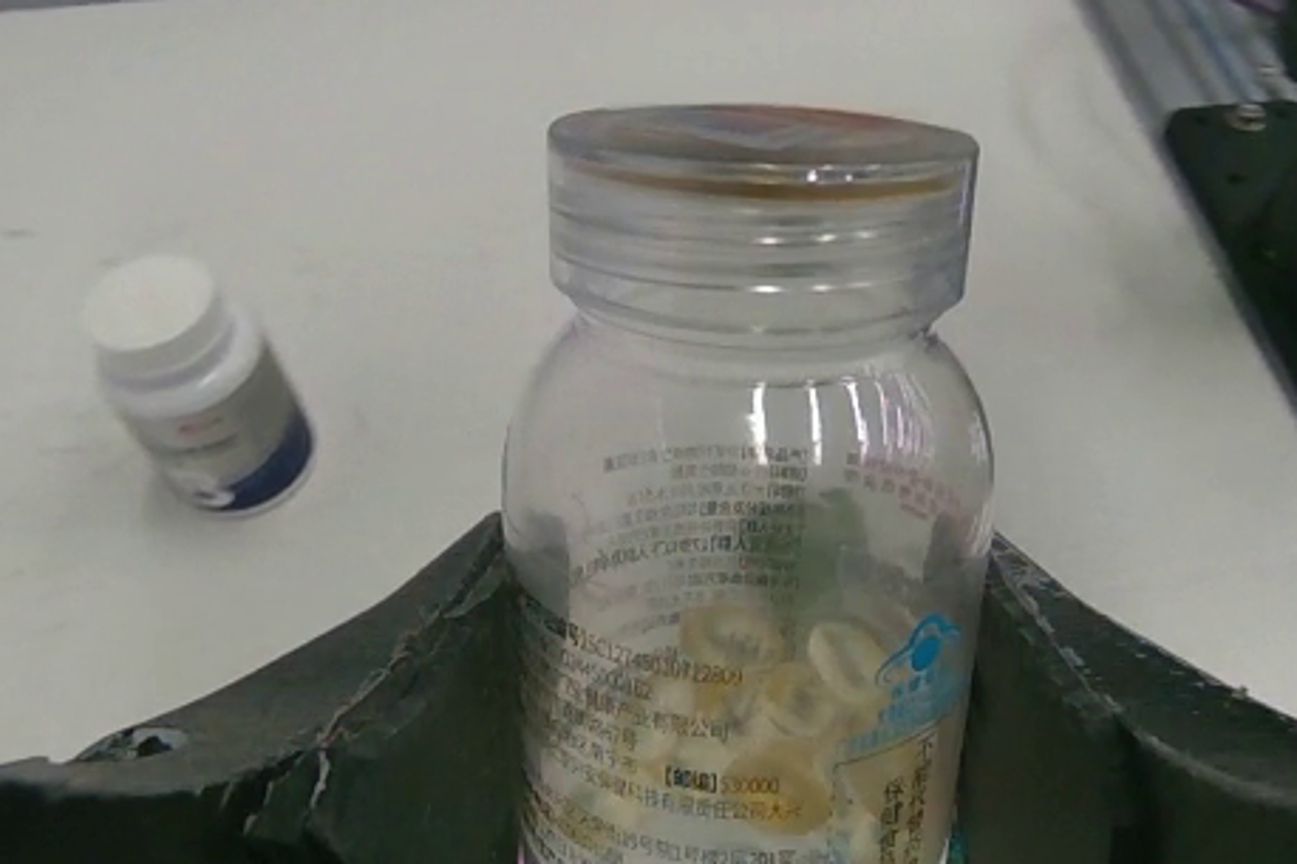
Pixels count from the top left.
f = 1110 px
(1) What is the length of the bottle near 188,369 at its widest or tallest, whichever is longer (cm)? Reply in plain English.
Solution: 9 centimeters, roughly.
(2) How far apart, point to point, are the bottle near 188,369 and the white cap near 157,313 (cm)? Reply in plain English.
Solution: About 2 centimeters apart.
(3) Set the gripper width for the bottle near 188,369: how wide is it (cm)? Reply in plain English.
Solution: Just about 5 centimeters.
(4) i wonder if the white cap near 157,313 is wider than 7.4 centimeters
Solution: no
